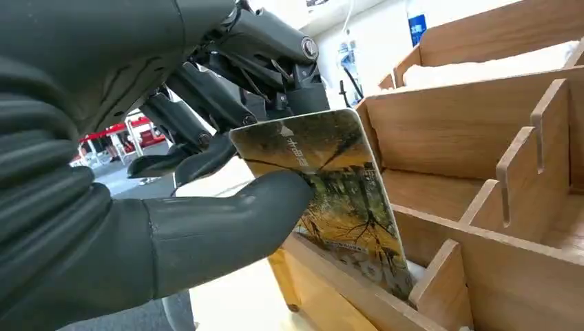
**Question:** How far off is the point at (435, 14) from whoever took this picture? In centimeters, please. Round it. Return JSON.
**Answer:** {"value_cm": 45}

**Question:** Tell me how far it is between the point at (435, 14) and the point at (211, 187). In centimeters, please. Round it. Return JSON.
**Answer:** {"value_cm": 45}

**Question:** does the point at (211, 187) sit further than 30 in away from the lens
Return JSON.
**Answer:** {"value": false}

